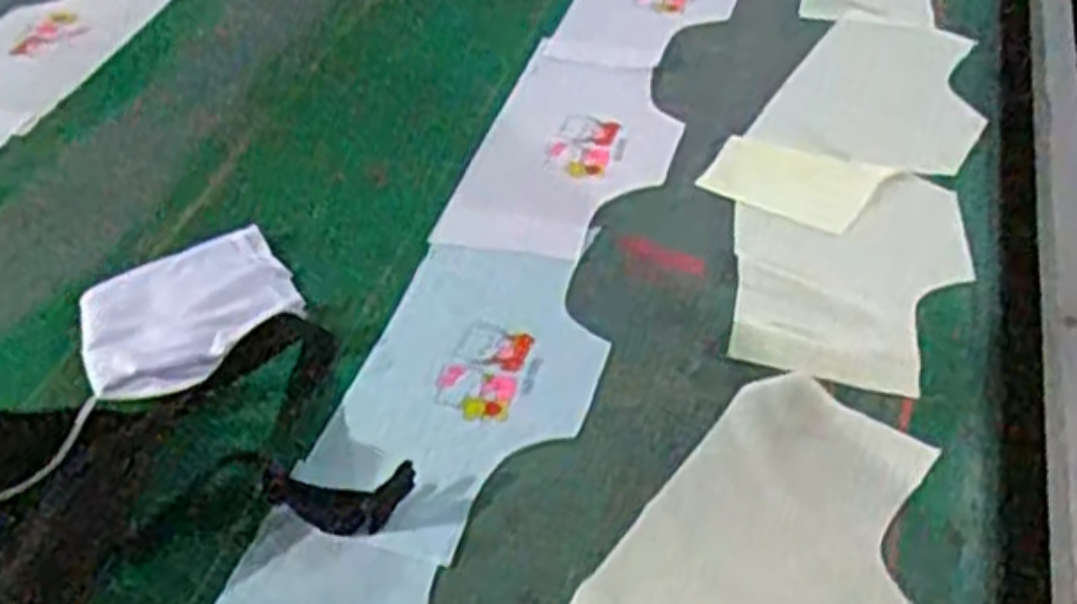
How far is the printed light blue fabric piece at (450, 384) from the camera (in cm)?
74.2
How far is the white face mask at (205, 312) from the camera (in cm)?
78.9
